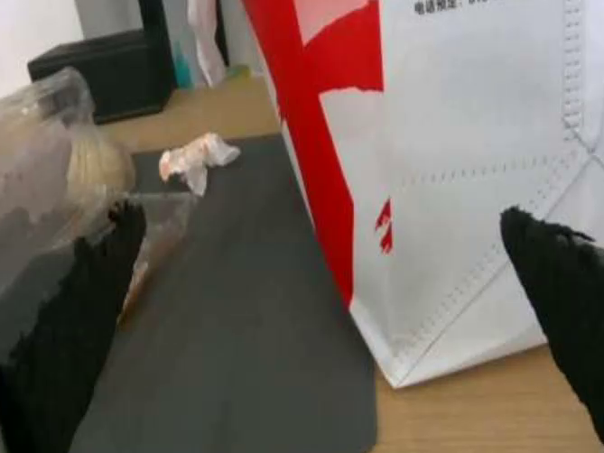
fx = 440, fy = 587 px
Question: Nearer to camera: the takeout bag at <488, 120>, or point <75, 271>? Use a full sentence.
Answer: Looking at the takeout bag at <488, 120> and point <75, 271>, what sits nearer the lens is point <75, 271>.

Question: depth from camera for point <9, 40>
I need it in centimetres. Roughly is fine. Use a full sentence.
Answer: In camera coordinates, point <9, 40> has a depth of 85 centimetres.

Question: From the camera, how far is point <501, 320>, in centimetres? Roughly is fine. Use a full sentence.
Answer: The camera sees point <501, 320> at a depth of 24 centimetres.

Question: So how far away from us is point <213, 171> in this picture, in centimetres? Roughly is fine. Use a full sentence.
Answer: From the viewpoint of this photo, point <213, 171> is 52 centimetres away.

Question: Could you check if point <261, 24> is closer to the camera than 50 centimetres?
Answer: yep

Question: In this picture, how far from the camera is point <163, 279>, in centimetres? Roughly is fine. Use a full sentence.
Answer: The camera is separated from point <163, 279> by 38 centimetres.

